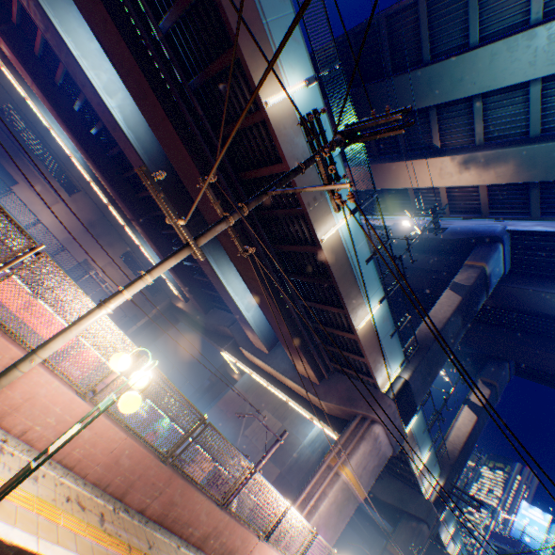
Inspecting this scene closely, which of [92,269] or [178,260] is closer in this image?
[178,260]

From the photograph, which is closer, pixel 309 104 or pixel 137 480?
pixel 137 480

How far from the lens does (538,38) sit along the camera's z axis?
1375cm

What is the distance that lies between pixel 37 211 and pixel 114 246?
31.3 ft

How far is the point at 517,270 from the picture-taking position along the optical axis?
78.3 ft

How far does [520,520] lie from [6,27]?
63702 millimetres

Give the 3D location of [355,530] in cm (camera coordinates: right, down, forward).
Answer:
(1751, 5689, 6662)

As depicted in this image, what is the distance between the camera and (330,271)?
12582 millimetres

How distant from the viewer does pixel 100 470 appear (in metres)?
5.93

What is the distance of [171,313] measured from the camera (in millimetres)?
39388

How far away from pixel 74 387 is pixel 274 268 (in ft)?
34.5

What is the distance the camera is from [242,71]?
31.7 feet

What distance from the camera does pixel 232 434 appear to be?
101ft

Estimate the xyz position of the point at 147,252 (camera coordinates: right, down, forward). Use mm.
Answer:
(-13993, -2658, 32771)

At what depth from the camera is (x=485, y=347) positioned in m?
29.3

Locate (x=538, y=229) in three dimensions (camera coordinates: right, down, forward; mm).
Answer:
(18618, -3373, 21081)

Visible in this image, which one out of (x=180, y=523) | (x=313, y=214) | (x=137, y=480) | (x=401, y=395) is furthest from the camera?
(x=401, y=395)

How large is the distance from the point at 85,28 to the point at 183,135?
768cm

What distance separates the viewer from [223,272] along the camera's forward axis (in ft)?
63.8

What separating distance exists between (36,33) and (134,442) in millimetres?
26258

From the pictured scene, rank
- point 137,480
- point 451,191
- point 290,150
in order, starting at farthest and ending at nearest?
point 451,191
point 290,150
point 137,480

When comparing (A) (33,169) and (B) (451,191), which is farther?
(A) (33,169)

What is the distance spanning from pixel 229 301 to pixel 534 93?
21265 millimetres
